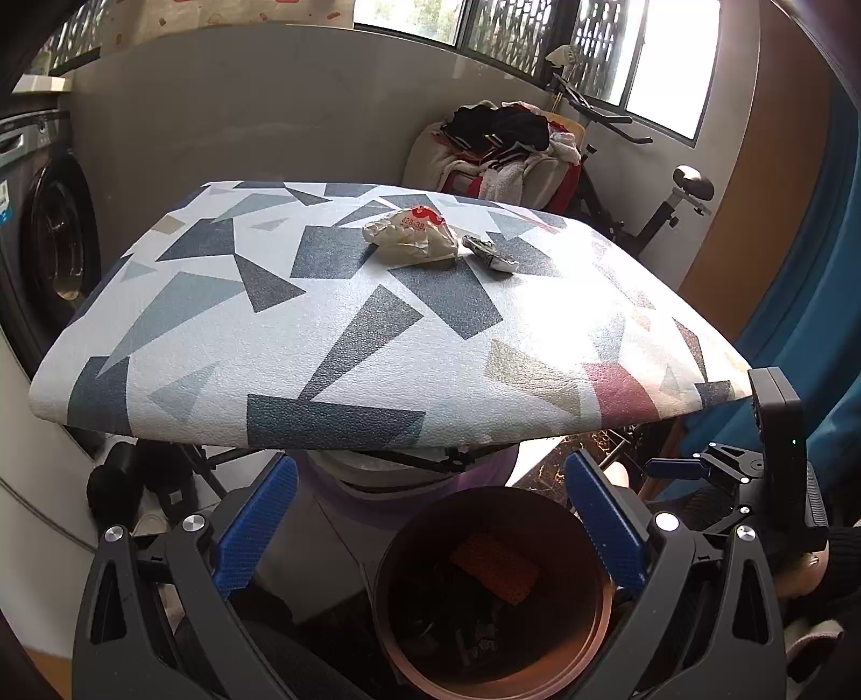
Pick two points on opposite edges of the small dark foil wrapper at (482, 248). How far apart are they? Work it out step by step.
Real size ≈ 7.8 cm
Opposite edges: (465, 234), (514, 274)
Size in the image = √((514 − 465)² + (274 − 234)²) = 63 px
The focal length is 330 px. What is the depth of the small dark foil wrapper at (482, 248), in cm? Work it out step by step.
Depth = focal length × real size ÷ size in the image = 330 × 7.8 ÷ 63 = 40.9 cm
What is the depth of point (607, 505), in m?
0.08
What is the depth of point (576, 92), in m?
1.11
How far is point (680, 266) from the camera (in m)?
1.14
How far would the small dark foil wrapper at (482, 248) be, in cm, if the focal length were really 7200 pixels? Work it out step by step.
Depth = focal length × real size ÷ size in the image = 7200 × 7.8 ÷ 63 = 891.4 cm
